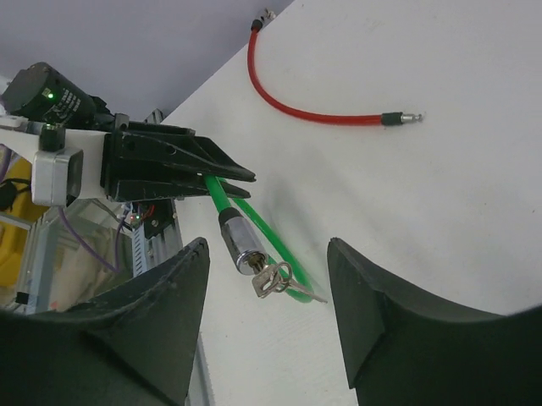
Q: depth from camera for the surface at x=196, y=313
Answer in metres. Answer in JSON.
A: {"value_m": 0.121}
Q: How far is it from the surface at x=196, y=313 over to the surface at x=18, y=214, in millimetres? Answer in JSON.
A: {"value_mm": 2967}
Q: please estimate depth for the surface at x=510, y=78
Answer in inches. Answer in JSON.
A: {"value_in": 14.6}
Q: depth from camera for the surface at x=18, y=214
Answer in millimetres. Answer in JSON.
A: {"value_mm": 2428}
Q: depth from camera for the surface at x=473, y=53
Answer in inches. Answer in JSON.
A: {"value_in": 16.2}
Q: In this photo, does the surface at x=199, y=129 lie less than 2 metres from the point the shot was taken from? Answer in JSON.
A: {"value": true}
